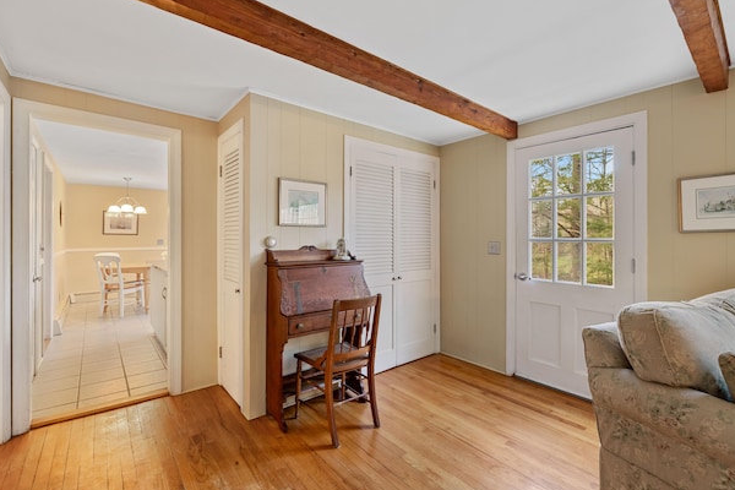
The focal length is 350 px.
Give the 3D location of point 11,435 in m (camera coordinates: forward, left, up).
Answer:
(2.14, 2.17, -1.16)

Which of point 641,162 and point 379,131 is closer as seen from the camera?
point 641,162

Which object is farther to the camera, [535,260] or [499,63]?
[535,260]

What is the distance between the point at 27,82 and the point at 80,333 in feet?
10.8

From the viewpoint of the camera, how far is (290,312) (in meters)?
2.24

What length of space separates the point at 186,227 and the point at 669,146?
3.50m

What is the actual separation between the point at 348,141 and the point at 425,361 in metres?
2.24

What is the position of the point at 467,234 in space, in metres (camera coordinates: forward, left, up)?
(3.48, -0.99, 0.11)

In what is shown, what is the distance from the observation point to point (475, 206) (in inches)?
134

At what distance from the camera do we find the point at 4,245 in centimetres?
204

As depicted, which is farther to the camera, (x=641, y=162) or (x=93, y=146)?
(x=93, y=146)

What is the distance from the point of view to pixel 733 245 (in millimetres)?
2064

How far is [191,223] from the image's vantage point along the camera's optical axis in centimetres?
280

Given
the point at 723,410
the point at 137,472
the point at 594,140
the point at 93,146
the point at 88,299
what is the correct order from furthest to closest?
the point at 88,299 > the point at 93,146 > the point at 594,140 > the point at 137,472 > the point at 723,410

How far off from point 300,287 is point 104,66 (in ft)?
5.82

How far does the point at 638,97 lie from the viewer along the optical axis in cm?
242

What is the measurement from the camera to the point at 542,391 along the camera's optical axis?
9.31 feet

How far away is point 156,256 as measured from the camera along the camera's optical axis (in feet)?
24.6

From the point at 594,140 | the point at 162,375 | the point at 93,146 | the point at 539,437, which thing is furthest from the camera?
the point at 93,146

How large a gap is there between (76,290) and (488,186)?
298 inches

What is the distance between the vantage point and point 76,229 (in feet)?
21.6

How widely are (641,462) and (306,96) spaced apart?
2618 mm

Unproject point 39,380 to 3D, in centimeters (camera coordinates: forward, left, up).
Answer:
(294, 276, -114)
